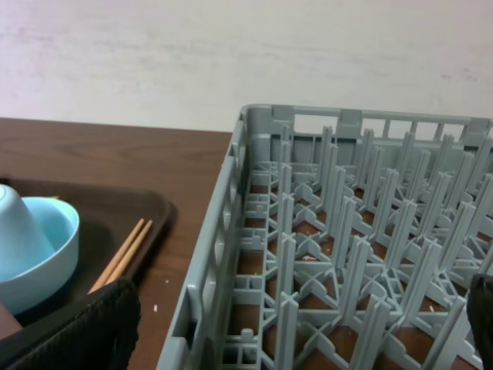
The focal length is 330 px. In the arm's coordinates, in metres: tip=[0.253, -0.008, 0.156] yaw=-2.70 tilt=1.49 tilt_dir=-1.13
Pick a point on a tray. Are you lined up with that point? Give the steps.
Tray: at (110, 207)
Going straight down, the gripper lands: below the image
Error right in the image: about -0.215 m
Error up in the image: about 0.260 m
Image right, in the arm's axes = (cos(yaw), sin(yaw)) = (cos(-2.70), sin(-2.70)) = (-0.904, -0.427)
Image up, in the arm's axes = (-sin(yaw), cos(yaw)) = (0.427, -0.904)
Move = error right * image right + error up * image up = -0.215 * (-0.904, -0.427) + 0.260 * (0.427, -0.904) = (0.305, -0.143) m
New position = tip + move = (0.253, -0.008) + (0.305, -0.143) = (0.558, -0.151) m
Length of the move = sqrt(0.305^2 + (-0.143)^2) = 0.337 m
Lined up (within 0.02 m)? 0.337 >= 0.02, so no
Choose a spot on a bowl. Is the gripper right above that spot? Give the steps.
Bowl: at (22, 292)
Going straight down, the gripper lands: below the image
Error right in the image: about -0.206 m
Error up in the image: about 0.113 m
Image right, in the arm's axes = (cos(yaw), sin(yaw)) = (cos(-2.70), sin(-2.70)) = (-0.904, -0.427)
Image up, in the arm's axes = (-sin(yaw), cos(yaw)) = (0.427, -0.904)
Move = error right * image right + error up * image up = -0.206 * (-0.904, -0.427) + 0.113 * (0.427, -0.904) = (0.234, -0.014) m
New position = tip + move = (0.253, -0.008) + (0.234, -0.014) = (0.487, -0.022) m
Length of the move = sqrt(0.234^2 + (-0.014)^2) = 0.234 m
Lined up (within 0.02 m)? 0.234 >= 0.02, so no
